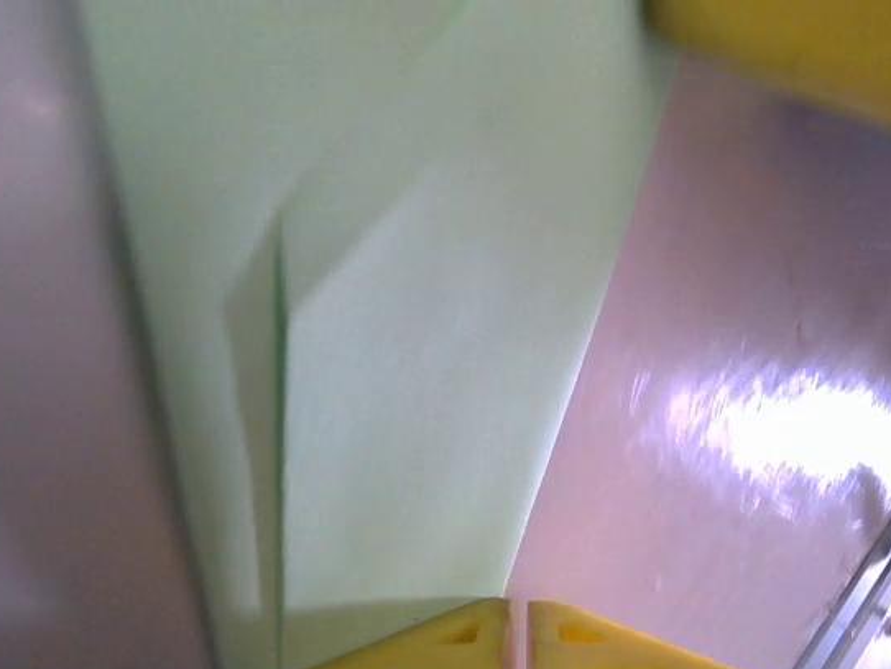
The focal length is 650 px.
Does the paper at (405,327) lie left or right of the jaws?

left

